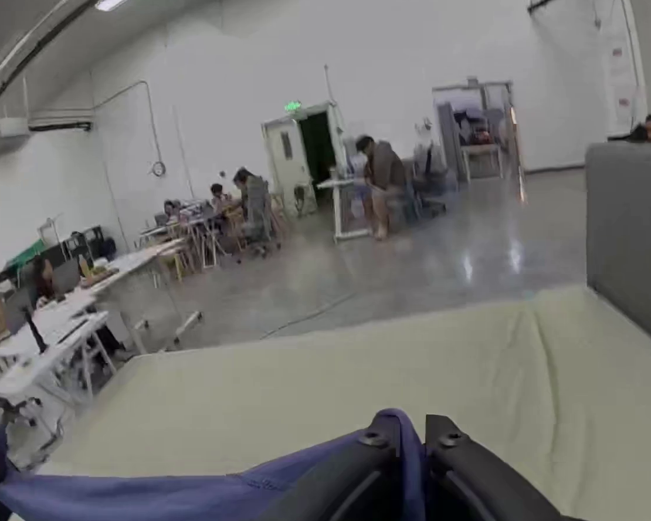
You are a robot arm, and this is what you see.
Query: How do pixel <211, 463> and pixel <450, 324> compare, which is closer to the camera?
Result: pixel <211, 463>
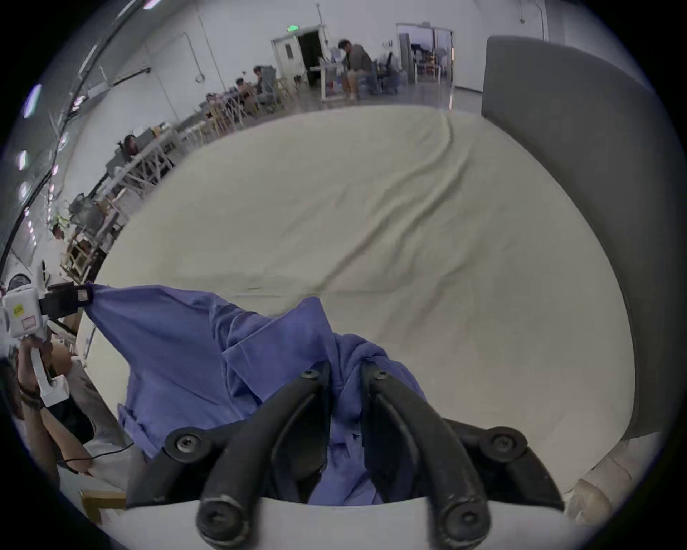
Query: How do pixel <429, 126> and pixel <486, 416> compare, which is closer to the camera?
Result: pixel <486, 416>
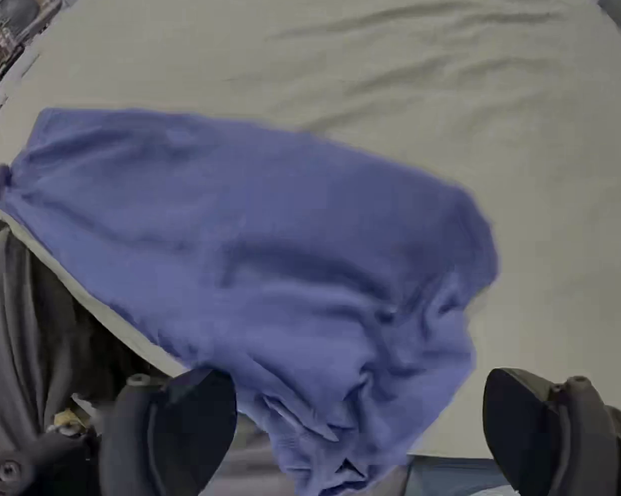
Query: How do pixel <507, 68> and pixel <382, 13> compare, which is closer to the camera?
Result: pixel <507, 68>
